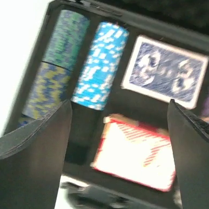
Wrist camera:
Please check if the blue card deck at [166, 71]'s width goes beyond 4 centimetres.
yep
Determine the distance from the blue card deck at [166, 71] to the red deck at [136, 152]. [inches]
~4.0 inches
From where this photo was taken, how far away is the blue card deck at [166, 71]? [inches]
~11.1 inches
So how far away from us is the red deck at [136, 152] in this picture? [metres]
~0.273 metres
